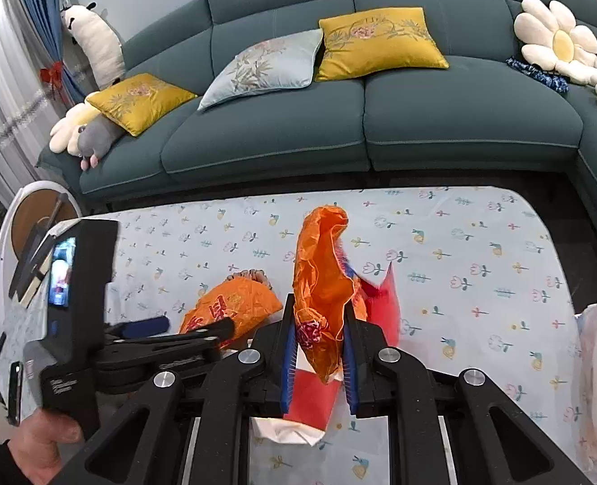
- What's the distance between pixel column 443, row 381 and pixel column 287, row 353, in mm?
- As the crow flies, pixel column 443, row 381 to pixel column 287, row 353 is 50 millimeters.
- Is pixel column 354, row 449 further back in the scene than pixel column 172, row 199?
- nope
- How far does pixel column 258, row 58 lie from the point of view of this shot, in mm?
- The camera is separated from pixel column 258, row 58 by 804 millimeters.
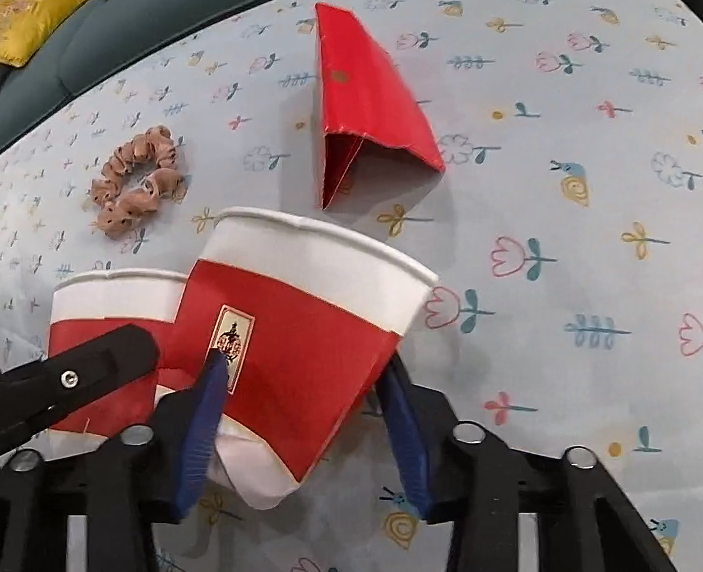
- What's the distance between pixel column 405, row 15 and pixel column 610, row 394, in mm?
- As the crow flies, pixel column 405, row 15 to pixel column 610, row 394 is 224 millimeters.
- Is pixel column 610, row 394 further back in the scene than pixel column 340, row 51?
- nope
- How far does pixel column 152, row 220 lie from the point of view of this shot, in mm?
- The camera is separated from pixel column 152, row 220 by 202 millimeters.
